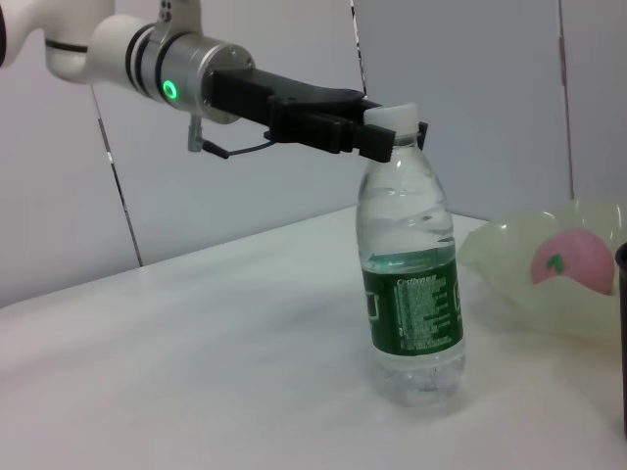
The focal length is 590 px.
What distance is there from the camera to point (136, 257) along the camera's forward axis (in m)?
0.863

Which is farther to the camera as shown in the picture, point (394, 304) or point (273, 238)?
point (273, 238)

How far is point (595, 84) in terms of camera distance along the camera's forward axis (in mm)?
572

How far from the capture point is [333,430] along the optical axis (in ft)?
1.268

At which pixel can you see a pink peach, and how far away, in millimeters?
(571,259), 488 millimeters

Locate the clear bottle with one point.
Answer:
(412, 293)

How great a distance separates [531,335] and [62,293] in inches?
23.95

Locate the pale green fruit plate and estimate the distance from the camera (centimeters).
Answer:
[500,249], 54.7 centimeters

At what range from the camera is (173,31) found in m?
0.436

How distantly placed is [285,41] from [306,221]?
27.3cm

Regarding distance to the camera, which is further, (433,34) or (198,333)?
(433,34)

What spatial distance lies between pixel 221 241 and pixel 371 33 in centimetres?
38.4

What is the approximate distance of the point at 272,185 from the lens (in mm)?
923

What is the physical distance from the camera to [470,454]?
34.0cm

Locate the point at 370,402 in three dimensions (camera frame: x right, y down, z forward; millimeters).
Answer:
(35, 115, 410)

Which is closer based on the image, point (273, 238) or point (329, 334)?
point (329, 334)

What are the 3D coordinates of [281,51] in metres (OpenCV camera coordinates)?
(-0.057, -0.275, 0.882)

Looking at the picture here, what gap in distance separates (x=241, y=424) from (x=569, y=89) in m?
0.452

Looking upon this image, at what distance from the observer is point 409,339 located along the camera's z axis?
0.376 metres

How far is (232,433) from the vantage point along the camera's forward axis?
0.404 m
